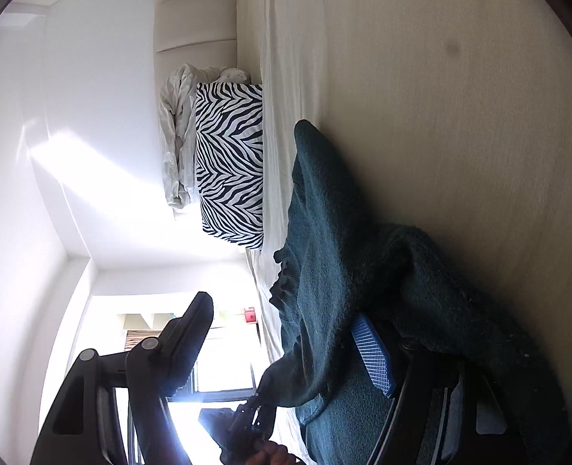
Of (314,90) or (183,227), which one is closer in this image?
(314,90)

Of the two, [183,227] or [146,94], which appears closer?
[146,94]

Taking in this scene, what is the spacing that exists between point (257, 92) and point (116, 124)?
1.69m

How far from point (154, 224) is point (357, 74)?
2.38 meters

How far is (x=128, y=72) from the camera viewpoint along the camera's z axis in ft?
3.94

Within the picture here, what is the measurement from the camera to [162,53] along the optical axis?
112.3cm

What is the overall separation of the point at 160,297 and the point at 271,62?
238.7 cm

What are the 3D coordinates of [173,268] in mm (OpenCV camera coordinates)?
(-1251, 398, 2380)

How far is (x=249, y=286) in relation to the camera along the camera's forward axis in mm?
2268

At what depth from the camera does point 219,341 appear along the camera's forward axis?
2489 millimetres

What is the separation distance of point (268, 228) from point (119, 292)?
2.39 meters

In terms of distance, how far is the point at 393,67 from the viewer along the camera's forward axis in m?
0.09

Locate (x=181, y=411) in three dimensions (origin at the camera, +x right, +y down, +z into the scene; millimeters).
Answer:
(-1167, 2016, 1878)

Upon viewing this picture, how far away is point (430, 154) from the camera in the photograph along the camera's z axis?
0.08 metres

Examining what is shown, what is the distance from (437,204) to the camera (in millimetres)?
84

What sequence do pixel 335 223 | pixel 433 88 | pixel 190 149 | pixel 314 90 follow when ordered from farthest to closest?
pixel 190 149
pixel 314 90
pixel 335 223
pixel 433 88

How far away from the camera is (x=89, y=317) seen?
177.9 centimetres

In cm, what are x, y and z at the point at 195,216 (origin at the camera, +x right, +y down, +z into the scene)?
(-83.7, -14.7, 205.1)

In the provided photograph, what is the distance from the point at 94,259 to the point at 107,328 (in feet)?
2.86

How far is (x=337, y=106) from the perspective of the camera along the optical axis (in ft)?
0.52

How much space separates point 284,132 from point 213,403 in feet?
9.18

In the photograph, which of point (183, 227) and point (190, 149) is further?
point (183, 227)

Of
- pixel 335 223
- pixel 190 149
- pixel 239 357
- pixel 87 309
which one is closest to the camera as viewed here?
pixel 335 223
